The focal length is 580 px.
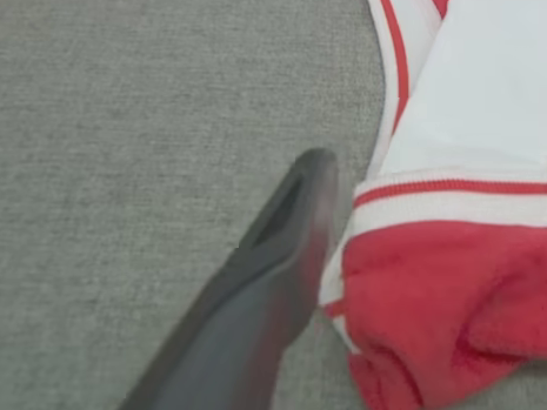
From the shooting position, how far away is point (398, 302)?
4.64 inches

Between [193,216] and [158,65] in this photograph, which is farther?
[158,65]

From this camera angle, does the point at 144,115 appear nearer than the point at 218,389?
No

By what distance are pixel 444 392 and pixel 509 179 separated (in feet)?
0.171

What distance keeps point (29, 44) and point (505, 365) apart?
18.1 cm

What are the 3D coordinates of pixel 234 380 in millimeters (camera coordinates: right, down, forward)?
(-4, 20, 75)

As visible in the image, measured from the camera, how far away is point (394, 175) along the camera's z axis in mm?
140

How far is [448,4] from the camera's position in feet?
0.644

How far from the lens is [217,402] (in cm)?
7.3

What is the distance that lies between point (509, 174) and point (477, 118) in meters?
0.025

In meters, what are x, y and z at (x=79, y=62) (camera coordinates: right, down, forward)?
(-0.060, -0.046, 0.206)

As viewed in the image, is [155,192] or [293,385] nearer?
[293,385]

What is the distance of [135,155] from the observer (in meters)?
0.181

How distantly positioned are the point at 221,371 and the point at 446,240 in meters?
0.065

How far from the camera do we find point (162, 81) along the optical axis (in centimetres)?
19.6

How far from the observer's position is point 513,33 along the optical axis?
172 millimetres

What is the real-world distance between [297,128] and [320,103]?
12mm

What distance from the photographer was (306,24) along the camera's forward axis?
203 mm

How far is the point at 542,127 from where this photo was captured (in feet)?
0.490

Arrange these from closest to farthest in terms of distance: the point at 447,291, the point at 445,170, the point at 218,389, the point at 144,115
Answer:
the point at 218,389
the point at 447,291
the point at 445,170
the point at 144,115

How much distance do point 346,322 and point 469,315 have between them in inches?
1.00

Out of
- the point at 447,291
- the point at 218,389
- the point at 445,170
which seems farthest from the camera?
the point at 445,170

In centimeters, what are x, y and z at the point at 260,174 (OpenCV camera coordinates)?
(-0.3, -0.9, 17.0)
